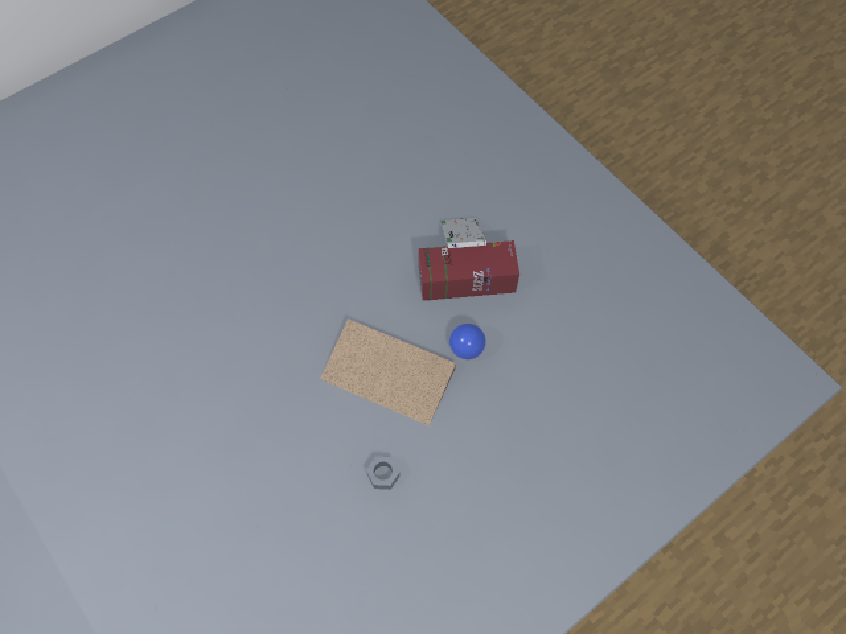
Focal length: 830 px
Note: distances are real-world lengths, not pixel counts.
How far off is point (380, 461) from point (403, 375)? 10.8 cm
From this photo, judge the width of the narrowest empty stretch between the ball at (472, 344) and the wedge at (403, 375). 0.8 cm
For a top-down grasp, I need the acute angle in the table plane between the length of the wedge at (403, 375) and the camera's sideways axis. 24°
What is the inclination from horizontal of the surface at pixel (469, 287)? 90°
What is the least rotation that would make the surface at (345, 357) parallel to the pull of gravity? 77°
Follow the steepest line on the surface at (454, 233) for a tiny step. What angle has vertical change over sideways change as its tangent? 37°
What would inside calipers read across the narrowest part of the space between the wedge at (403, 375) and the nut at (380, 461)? 5.5 cm
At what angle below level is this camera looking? 64°
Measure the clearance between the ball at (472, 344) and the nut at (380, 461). 14.2 cm
